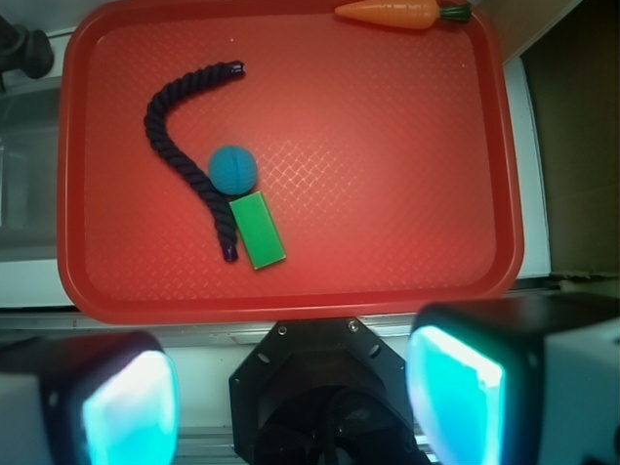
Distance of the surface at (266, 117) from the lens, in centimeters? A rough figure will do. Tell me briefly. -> The distance between the lens and the surface at (266, 117) is 29 centimeters.
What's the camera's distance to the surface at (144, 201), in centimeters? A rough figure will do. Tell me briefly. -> Along the camera's viewing axis, the surface at (144, 201) is 27 centimeters out.
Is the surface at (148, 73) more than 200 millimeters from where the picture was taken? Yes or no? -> yes
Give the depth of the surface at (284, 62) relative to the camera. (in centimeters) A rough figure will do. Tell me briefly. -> The z-distance from the camera to the surface at (284, 62) is 29 centimeters.
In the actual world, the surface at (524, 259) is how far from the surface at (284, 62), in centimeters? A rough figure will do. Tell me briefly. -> The distance from the surface at (524, 259) to the surface at (284, 62) is 29 centimeters.
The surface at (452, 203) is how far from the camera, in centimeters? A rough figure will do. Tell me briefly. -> Measured from the camera, the surface at (452, 203) is 30 centimeters away.
